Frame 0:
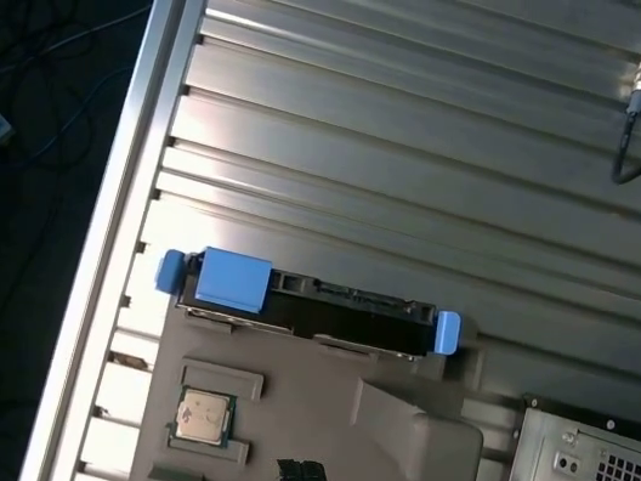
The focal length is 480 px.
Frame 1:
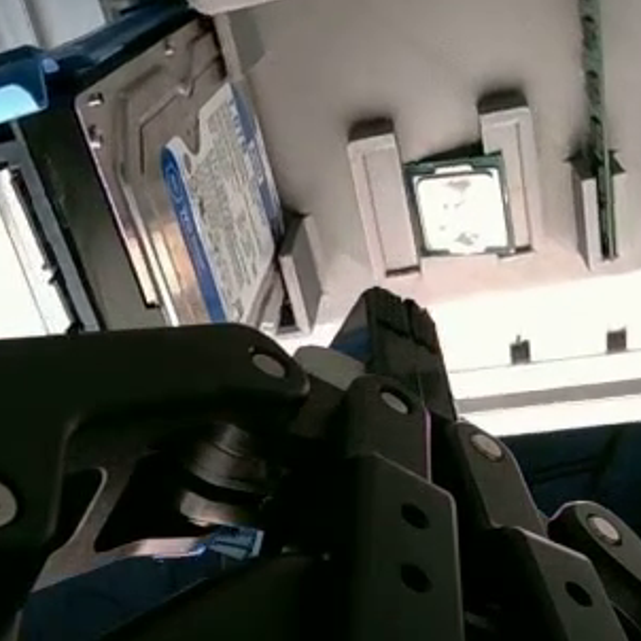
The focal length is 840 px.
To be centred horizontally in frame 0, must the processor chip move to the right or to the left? right
